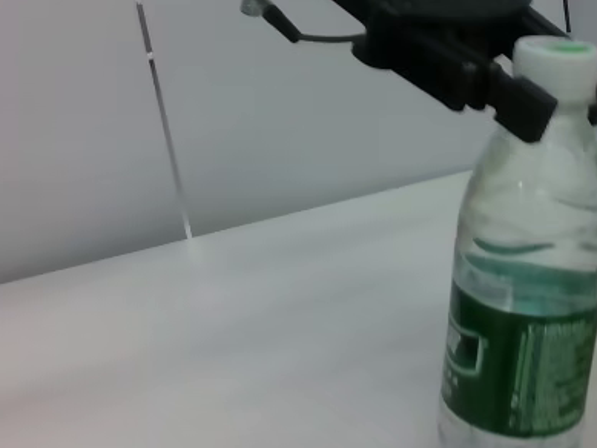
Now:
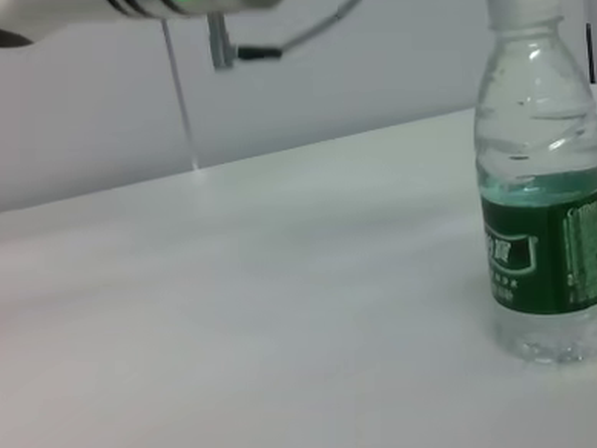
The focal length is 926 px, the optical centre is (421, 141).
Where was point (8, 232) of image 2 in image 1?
[1, 300]
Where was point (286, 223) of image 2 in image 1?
[279, 289]
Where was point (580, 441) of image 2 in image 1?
out of view
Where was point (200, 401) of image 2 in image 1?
out of view
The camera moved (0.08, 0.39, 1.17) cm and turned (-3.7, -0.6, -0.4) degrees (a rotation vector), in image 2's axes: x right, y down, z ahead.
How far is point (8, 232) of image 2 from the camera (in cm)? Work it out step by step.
Match in image 1: (1, 300)
Lens distortion: small
Without the rotation = (1, 300) rotated by (3.7, 0.6, 0.4) degrees = (15, 236)
Parallax in x = 15 - 8 = 7 px, too small to triangulate
Depth by eye ~ 73.5 cm
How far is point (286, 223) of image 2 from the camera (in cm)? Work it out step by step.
Match in image 1: (279, 289)
Lens distortion: small
Without the rotation = (279, 289) rotated by (3.7, 0.6, 0.4) degrees = (289, 227)
Parallax in y = 227 - 223 = 4 px, too small to triangulate
Depth by eye ~ 67.0 cm
